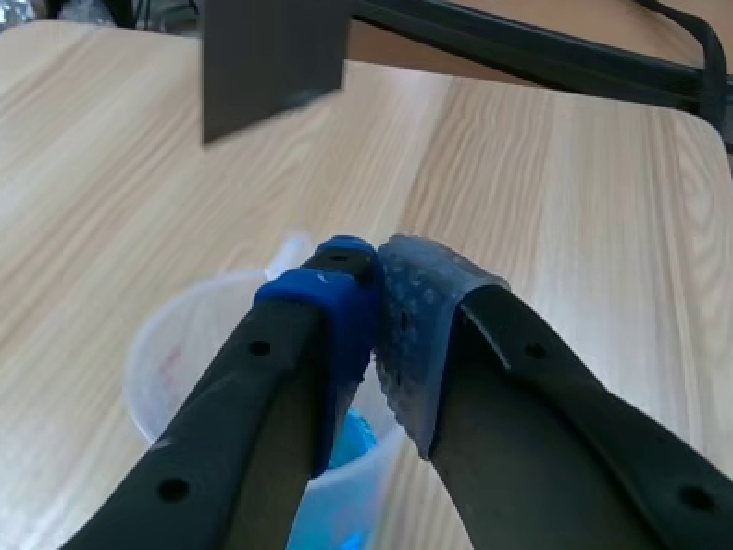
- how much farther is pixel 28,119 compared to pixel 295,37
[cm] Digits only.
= 36.8
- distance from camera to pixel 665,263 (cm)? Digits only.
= 42.8
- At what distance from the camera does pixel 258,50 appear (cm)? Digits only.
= 13.8
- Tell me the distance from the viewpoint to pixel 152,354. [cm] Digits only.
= 23.5
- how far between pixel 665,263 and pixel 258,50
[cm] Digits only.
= 34.9
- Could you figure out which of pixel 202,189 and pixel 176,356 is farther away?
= pixel 202,189
